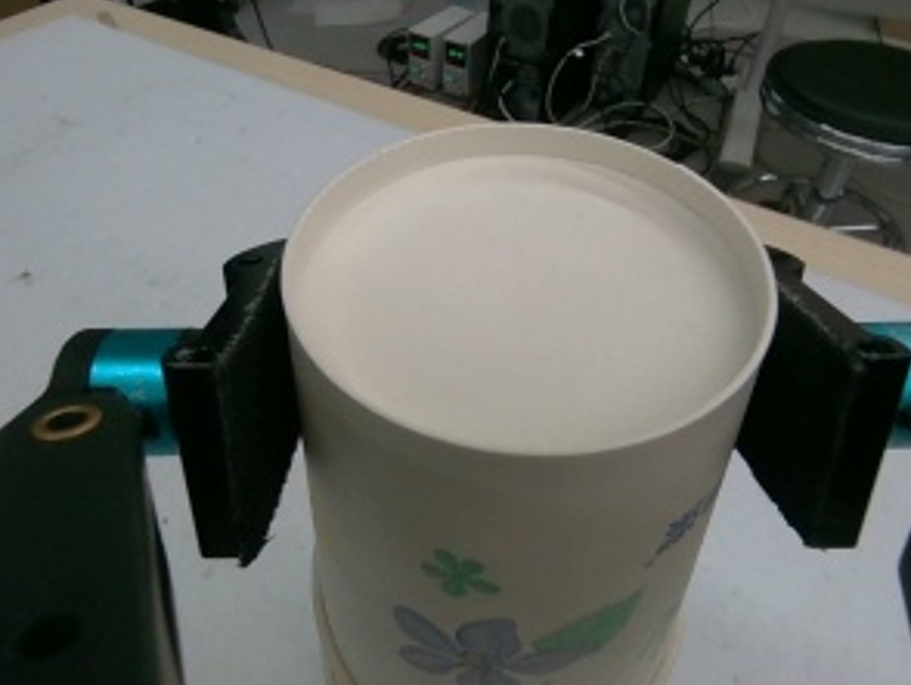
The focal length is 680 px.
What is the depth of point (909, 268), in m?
0.40
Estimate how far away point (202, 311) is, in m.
0.36
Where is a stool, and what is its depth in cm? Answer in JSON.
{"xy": [859, 97], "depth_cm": 95.1}
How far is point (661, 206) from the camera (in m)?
0.10
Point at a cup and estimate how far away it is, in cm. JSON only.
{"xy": [531, 289], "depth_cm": 8.9}
